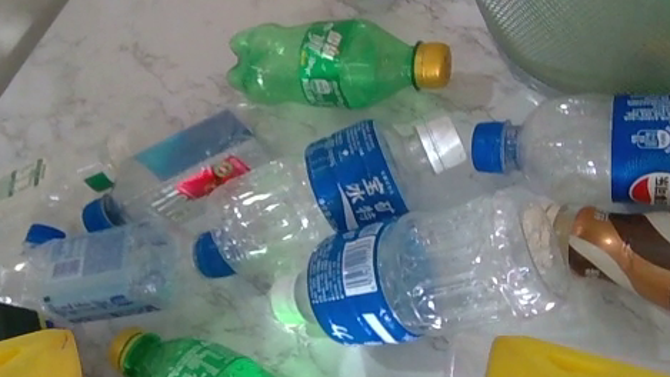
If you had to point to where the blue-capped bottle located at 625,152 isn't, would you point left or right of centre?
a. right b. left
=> b. left
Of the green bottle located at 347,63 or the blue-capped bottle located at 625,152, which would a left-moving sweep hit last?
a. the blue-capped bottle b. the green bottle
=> b. the green bottle
